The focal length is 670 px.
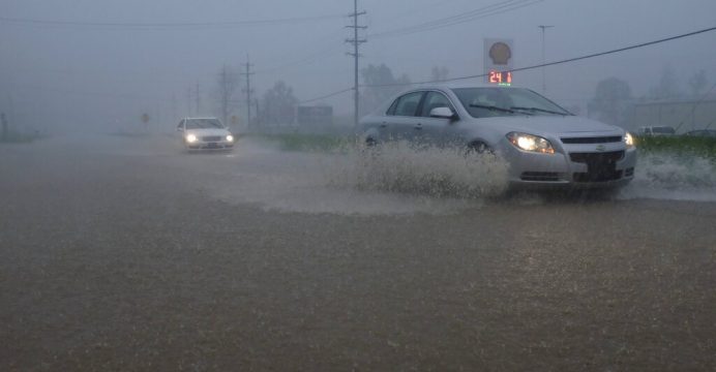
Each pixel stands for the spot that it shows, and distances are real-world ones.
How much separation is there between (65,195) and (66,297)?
5730mm

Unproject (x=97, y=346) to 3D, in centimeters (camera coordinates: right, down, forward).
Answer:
(-121, 75, 313)

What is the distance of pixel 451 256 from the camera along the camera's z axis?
485 centimetres

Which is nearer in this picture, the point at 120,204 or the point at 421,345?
the point at 421,345

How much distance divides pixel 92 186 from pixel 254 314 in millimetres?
7910

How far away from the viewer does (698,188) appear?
8297 millimetres

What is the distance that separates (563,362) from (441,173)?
196 inches

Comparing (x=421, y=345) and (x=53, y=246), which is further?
(x=53, y=246)

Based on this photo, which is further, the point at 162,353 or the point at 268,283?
the point at 268,283

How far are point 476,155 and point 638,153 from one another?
309 cm

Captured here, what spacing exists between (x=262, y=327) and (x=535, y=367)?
1.35 meters

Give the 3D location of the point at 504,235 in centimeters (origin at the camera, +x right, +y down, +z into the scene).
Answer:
(123, 41, 564)

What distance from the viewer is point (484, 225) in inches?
239

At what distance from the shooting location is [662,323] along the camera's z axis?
3.32 meters

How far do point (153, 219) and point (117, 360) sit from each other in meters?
4.07

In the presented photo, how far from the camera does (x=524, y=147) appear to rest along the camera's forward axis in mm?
7180

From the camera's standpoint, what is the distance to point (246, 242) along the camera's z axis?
218 inches

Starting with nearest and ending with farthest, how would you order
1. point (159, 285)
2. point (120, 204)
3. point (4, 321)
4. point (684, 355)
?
1. point (684, 355)
2. point (4, 321)
3. point (159, 285)
4. point (120, 204)

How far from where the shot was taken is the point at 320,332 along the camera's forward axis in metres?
3.29

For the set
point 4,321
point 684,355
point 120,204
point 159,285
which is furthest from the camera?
point 120,204

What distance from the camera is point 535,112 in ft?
27.2

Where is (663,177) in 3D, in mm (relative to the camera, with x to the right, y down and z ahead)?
(3827, -110, 8414)

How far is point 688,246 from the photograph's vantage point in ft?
16.7
